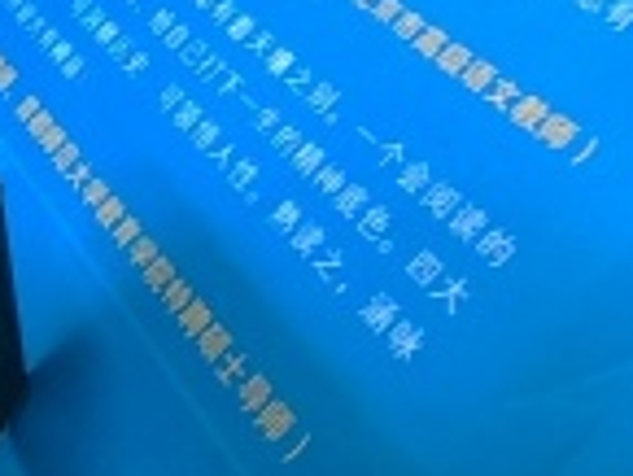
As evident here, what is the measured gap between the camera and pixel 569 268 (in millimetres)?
80

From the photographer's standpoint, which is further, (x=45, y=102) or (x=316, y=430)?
(x=45, y=102)

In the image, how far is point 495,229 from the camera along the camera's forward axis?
0.275 feet

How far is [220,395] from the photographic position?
0.090 m

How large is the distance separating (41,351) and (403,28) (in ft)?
0.155

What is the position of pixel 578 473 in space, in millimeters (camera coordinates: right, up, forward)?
(20, -18, 74)

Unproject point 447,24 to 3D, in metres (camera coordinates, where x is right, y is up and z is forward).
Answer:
(0.013, 0.022, 0.094)

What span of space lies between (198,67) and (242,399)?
39mm

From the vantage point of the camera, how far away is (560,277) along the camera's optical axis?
0.080 metres

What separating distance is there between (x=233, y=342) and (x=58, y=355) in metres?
0.016

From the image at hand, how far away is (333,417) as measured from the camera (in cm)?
8.4

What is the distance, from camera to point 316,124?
97 millimetres

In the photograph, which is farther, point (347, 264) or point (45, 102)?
point (45, 102)

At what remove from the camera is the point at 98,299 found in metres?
0.096

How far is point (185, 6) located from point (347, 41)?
2.3cm

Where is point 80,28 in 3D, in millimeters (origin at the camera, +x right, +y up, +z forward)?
(-29, 26, 118)

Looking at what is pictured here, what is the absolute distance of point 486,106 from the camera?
0.292 ft

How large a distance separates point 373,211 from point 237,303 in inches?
0.62

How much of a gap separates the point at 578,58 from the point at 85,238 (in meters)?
0.054

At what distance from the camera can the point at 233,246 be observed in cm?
9.5

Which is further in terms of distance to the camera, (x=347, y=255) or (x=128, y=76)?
(x=128, y=76)
